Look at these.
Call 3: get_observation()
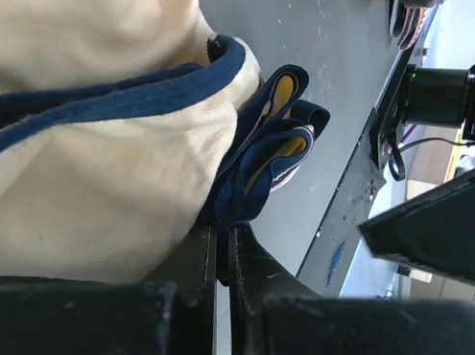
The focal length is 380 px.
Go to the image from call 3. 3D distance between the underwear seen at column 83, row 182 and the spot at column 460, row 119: 400 mm
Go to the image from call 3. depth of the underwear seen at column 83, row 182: 93 mm
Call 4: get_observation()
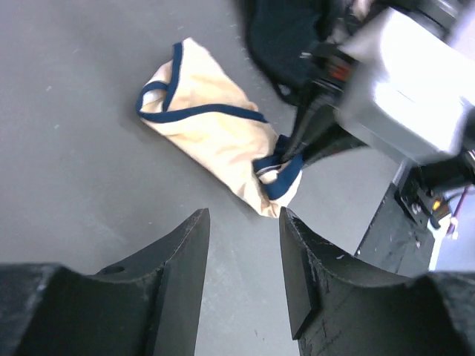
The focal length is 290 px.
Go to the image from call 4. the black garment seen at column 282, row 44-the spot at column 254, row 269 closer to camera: The spot at column 254, row 269
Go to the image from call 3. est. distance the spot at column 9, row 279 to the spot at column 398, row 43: 381 mm
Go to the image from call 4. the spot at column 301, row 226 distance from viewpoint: 115 mm
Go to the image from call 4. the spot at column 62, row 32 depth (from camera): 210 mm
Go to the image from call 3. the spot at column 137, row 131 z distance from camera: 93 mm
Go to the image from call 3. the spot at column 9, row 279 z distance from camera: 89 mm
